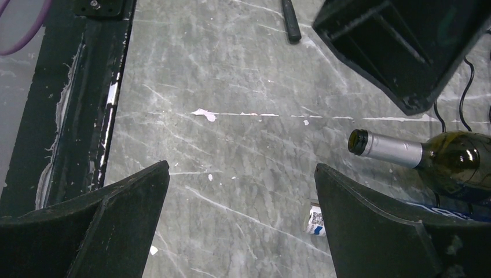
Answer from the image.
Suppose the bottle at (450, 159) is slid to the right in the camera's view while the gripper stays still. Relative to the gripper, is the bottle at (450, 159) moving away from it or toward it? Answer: Away from it
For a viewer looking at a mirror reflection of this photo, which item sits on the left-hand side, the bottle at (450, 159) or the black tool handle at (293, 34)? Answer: The bottle
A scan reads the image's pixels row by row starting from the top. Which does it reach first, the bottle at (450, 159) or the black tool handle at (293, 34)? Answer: The black tool handle
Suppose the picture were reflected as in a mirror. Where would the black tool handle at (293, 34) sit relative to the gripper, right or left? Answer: Left
